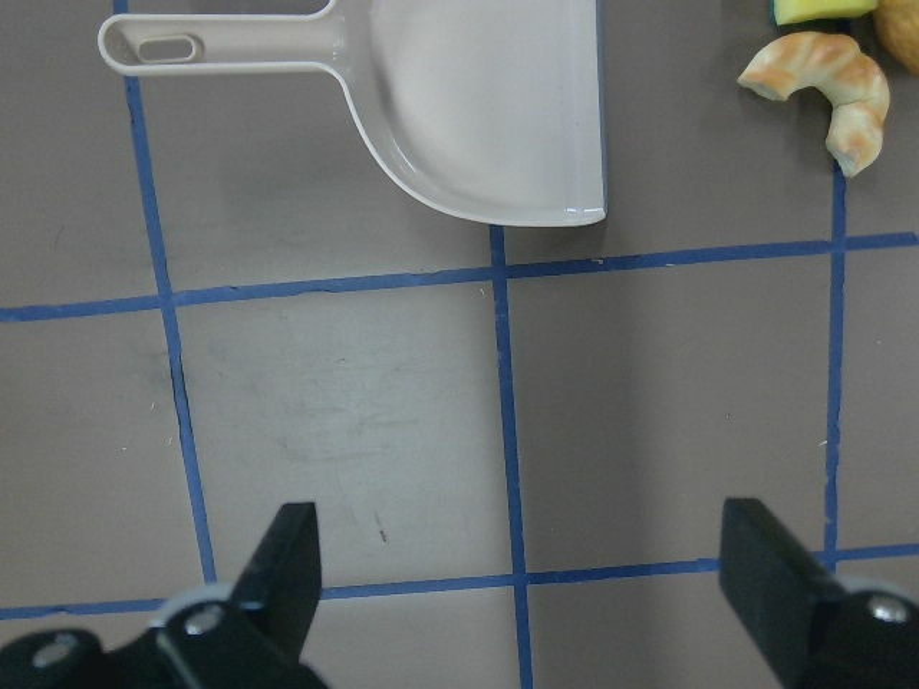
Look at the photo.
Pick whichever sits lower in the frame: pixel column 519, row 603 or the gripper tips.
pixel column 519, row 603
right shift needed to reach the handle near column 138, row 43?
no
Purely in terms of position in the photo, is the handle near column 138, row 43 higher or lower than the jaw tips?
higher
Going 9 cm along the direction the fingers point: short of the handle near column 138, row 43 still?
yes
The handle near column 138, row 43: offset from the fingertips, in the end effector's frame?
19.7 cm left; 15.5 cm up; 23.5 cm forward
